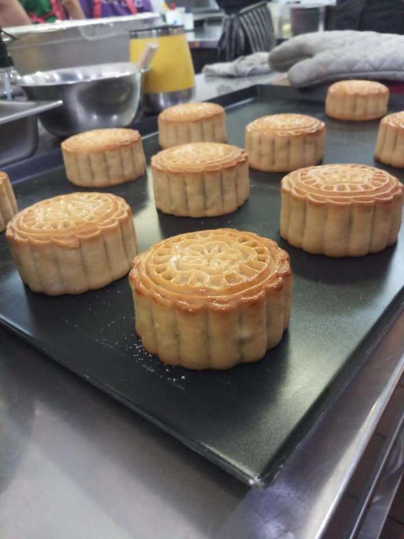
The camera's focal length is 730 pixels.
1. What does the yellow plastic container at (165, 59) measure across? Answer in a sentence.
The physical width of the yellow plastic container at (165, 59) comes out to 0.12 m.
